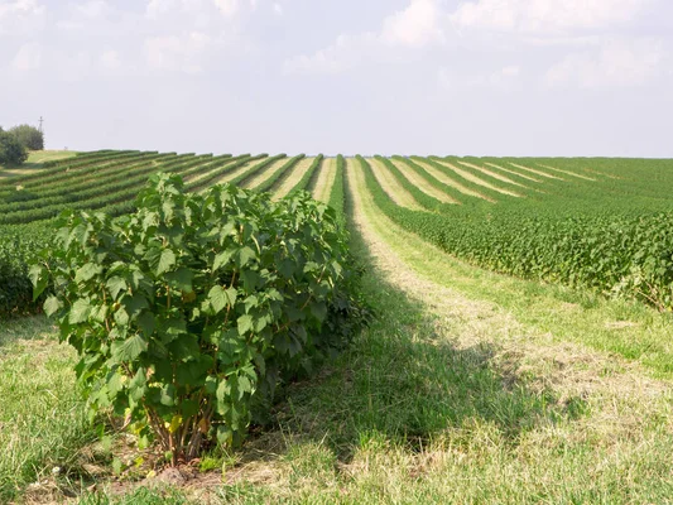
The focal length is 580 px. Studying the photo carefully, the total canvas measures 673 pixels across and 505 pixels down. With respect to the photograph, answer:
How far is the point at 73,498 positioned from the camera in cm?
408

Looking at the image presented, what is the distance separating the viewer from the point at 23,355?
8.40 metres

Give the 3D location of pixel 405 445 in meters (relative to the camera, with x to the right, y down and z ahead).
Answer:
(0.56, 1.56, 4.71)

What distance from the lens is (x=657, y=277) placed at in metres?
11.9

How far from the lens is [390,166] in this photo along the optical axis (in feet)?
258

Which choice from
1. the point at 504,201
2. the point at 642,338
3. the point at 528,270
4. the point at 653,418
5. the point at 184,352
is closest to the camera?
the point at 184,352

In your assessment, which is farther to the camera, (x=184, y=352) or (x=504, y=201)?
(x=504, y=201)

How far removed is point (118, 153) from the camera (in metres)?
73.6

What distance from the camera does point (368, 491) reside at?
387cm

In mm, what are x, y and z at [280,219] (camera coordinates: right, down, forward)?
(-490, -295, 5101)

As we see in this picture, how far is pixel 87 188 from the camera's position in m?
47.9

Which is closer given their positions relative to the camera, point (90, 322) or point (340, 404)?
point (90, 322)

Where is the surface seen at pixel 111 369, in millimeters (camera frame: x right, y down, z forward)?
(-1616, 839, 4143)

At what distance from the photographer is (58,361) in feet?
24.5

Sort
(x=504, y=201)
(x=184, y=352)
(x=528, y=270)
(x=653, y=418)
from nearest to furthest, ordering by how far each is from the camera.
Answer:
(x=184, y=352)
(x=653, y=418)
(x=528, y=270)
(x=504, y=201)

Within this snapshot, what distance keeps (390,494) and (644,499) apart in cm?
157

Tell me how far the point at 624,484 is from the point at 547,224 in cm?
1627

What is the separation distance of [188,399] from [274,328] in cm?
82

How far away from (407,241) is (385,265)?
29.9 feet

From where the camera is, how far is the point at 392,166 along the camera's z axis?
78653 mm

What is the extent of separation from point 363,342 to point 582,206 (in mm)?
30741

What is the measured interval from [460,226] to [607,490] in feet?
73.6

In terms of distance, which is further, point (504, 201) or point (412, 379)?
point (504, 201)
